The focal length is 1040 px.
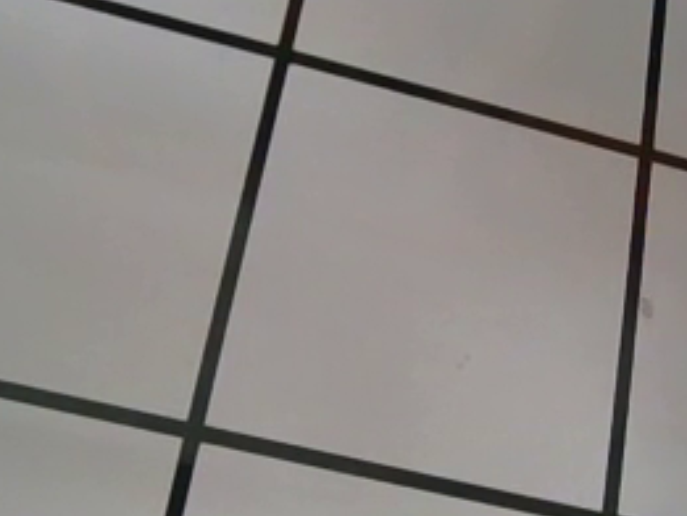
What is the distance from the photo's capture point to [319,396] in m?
0.240

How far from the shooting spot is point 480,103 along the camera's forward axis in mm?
276

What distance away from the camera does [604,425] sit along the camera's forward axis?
250mm

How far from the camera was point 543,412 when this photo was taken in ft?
0.814

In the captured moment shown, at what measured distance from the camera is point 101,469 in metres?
0.225

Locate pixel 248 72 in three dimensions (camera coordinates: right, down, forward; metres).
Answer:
(-0.024, -0.046, 0.267)

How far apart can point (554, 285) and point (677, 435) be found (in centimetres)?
4.8

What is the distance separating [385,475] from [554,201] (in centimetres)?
8.5

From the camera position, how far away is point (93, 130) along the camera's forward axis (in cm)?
25.4

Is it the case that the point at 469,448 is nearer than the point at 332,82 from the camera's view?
Yes

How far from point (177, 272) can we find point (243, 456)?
46 mm

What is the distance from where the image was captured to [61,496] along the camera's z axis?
0.221 m

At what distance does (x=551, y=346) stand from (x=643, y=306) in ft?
0.093

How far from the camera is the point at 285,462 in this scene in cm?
23.3

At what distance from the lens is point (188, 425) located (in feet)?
0.761

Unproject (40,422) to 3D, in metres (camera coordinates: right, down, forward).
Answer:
(-0.066, 0.036, 0.226)

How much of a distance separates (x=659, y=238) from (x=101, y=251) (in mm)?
141

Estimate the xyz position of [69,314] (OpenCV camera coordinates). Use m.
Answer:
(-0.062, 0.013, 0.236)

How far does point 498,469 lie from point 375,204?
72mm
